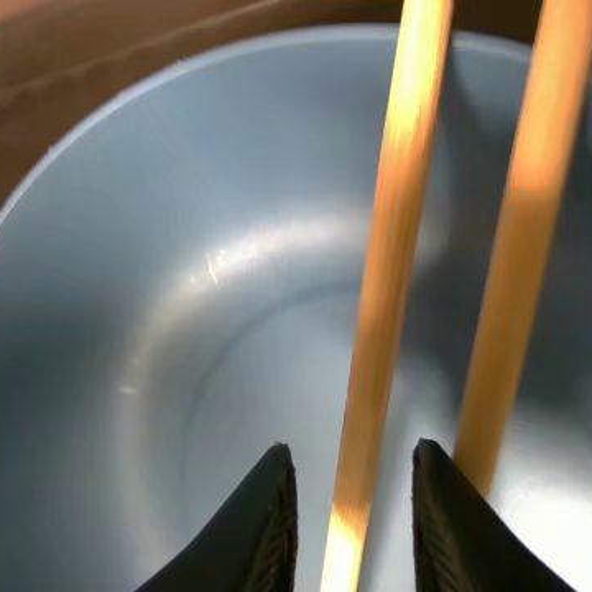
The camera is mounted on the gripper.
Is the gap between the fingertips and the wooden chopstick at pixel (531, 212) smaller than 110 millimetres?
Yes.
